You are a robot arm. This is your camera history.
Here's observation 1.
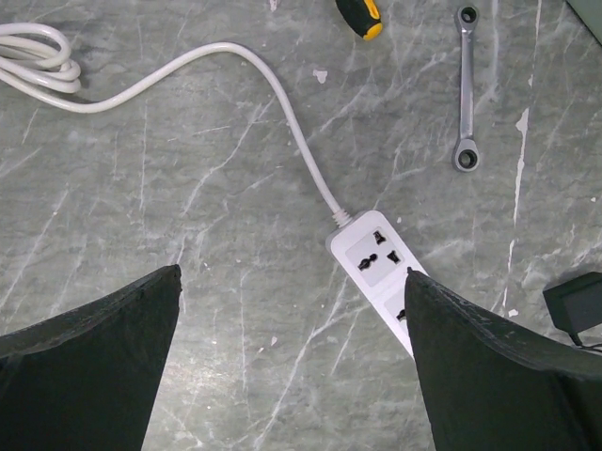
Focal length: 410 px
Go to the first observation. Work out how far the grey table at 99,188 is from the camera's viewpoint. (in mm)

329 millimeters or so.

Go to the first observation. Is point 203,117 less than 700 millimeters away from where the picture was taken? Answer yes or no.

Yes.

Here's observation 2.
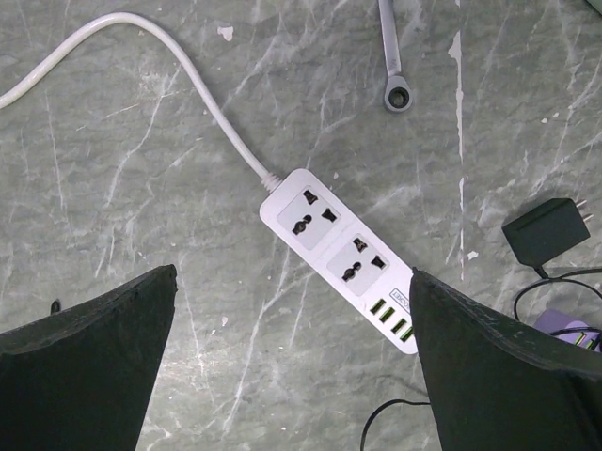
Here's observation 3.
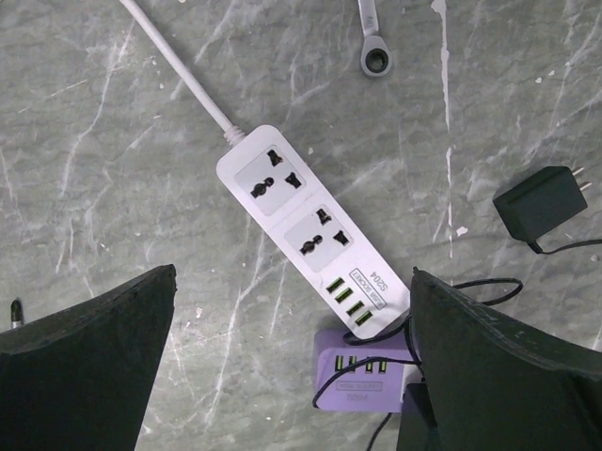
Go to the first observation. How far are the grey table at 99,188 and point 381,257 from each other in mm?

It's about 231 millimeters.

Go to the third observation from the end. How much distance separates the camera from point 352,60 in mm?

Maybe 336 millimeters.

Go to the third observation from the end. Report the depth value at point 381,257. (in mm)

Depth: 308 millimeters.

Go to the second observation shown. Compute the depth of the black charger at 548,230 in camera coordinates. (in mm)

299 millimeters or so.

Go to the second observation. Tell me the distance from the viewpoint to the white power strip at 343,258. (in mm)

Approximately 291 millimeters.

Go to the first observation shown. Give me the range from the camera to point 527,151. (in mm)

343 millimeters or so.

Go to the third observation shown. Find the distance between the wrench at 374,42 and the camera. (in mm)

Approximately 273 millimeters.

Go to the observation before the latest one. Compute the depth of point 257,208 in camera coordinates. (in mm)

317 millimeters from the camera.

